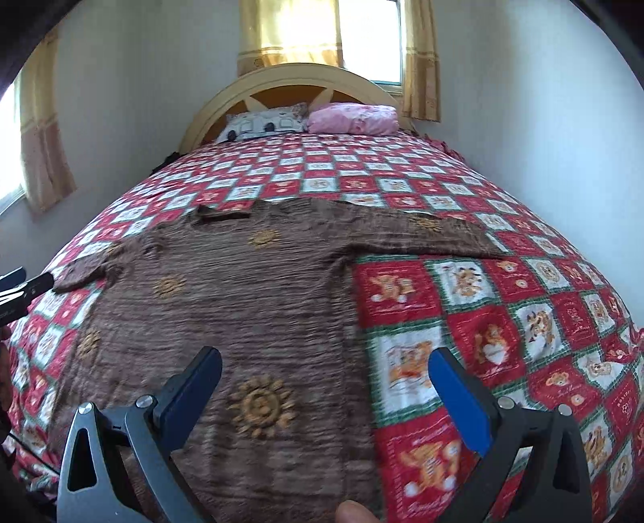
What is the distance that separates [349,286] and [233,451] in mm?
196

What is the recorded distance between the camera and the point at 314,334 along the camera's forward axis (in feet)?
0.749

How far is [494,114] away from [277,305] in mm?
2193

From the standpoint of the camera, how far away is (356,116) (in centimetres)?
124.6

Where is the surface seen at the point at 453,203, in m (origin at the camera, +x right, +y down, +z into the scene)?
(0.298, -0.170, 0.501)

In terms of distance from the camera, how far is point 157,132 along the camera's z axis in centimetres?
152.9

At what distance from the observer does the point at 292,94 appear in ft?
4.736

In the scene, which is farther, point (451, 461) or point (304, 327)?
point (304, 327)

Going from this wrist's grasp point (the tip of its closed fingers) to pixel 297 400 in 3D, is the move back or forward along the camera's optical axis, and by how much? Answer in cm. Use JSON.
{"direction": "forward", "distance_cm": 5.6}

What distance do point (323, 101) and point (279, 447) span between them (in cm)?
194.7

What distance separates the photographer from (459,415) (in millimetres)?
73

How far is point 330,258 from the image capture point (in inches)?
11.93

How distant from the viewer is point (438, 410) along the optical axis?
167mm

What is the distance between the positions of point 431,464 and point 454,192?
0.611 meters

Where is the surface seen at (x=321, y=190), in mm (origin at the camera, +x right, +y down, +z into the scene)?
(-8, -198, 544)

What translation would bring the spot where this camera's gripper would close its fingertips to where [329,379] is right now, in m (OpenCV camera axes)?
(0.002, 0.050, 0.067)

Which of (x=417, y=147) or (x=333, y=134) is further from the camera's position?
(x=333, y=134)

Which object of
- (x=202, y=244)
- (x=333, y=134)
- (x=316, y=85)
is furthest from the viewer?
(x=316, y=85)

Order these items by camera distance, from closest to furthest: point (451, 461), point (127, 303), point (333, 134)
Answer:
point (451, 461) < point (127, 303) < point (333, 134)

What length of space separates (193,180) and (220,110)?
1235 mm

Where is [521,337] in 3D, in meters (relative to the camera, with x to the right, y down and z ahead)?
(0.220, 0.068, 0.206)

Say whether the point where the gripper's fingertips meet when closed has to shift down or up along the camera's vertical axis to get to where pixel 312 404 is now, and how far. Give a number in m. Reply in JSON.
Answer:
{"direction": "down", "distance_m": 0.067}

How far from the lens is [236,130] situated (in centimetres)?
136.6

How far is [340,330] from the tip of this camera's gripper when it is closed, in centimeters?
10.2

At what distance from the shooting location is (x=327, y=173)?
66.0 centimetres

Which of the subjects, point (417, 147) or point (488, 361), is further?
point (417, 147)

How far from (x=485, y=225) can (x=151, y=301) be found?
0.592 meters
